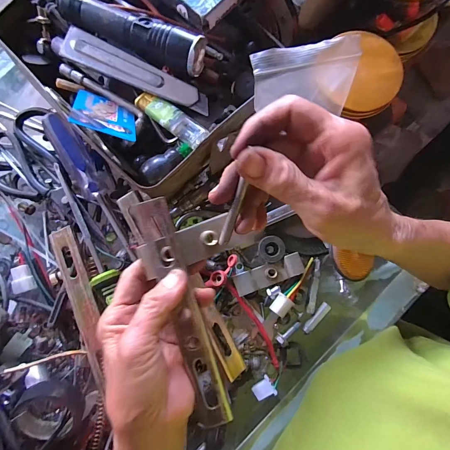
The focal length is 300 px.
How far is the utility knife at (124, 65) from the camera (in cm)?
29.0
